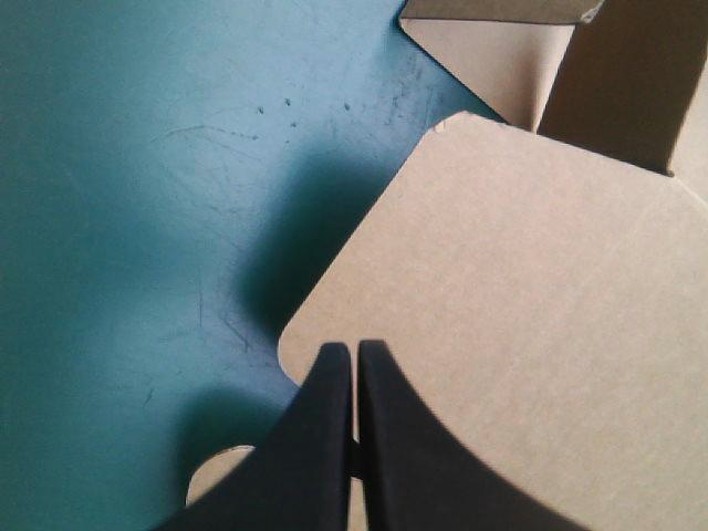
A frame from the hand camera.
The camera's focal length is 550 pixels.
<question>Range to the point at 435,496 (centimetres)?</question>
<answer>6.4</answer>
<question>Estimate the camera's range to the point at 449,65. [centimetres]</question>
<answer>29.0</answer>
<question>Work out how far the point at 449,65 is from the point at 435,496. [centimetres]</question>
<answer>26.0</answer>
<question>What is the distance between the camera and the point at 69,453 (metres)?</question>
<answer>0.237</answer>
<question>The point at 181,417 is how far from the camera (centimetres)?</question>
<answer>25.4</answer>
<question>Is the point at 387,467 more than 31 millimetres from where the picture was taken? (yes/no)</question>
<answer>yes</answer>
